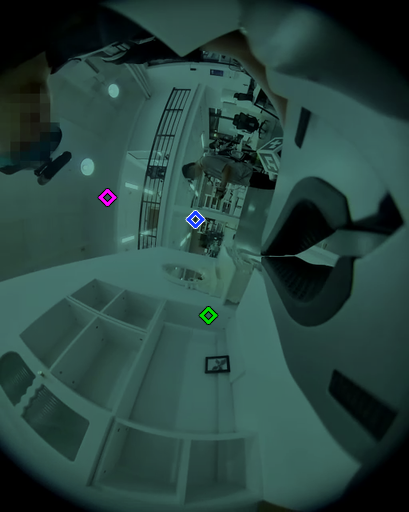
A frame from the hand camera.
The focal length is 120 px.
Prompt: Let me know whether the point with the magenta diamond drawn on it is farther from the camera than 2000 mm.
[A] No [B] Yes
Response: B

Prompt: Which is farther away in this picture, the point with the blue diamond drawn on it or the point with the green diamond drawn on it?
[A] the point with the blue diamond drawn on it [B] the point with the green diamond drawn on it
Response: A

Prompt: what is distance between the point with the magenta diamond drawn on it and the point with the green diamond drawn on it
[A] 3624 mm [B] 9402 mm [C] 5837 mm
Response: C

